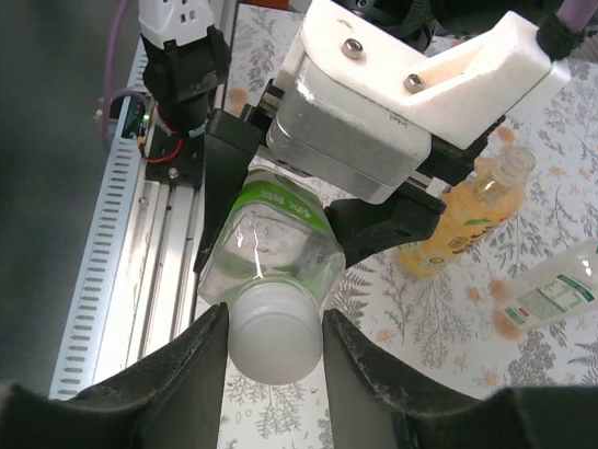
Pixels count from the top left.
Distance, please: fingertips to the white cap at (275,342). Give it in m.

0.012 m

